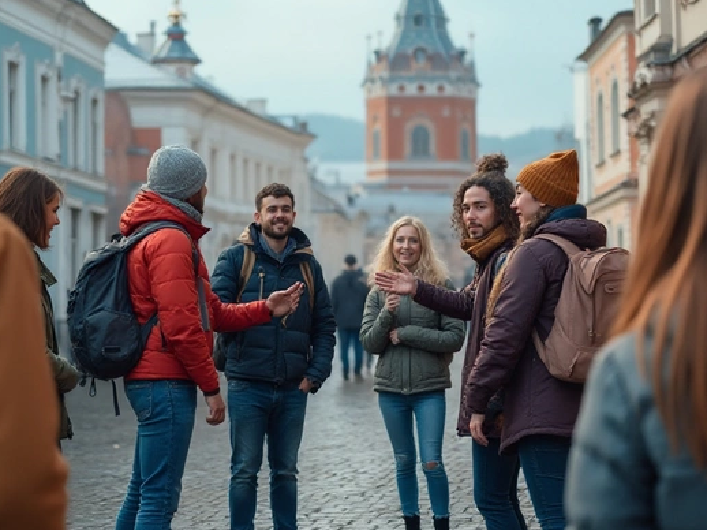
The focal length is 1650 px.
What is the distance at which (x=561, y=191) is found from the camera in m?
6.20

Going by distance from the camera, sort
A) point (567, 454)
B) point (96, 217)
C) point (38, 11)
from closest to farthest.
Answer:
1. point (567, 454)
2. point (38, 11)
3. point (96, 217)

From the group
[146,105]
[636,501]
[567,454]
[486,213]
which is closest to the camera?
[636,501]

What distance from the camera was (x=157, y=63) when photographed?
60.1 metres

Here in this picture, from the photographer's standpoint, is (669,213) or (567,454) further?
(567,454)

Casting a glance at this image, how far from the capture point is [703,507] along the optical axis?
2.69m

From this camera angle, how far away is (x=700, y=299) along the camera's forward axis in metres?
2.72

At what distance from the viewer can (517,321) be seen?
233 inches

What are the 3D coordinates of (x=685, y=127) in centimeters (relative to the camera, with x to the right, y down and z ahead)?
(57, -23, 281)

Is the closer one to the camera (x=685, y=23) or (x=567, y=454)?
(x=567, y=454)

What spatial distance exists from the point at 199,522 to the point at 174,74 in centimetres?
4601

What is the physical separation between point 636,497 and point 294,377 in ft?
17.5

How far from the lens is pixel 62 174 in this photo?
3702 cm

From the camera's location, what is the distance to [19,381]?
2.92m

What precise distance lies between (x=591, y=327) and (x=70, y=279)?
32822 mm

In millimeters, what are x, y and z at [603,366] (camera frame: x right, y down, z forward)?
(417, 169, 2749)

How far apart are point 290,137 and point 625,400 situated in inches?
2621

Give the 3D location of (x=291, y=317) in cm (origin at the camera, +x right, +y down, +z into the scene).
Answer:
(-30, 26, 806)

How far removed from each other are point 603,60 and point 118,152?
15.7 m

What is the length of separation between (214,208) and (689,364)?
54.5 meters

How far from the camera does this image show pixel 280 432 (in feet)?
26.4

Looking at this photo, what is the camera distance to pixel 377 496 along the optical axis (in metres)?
10.8

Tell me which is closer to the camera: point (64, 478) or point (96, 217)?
point (64, 478)
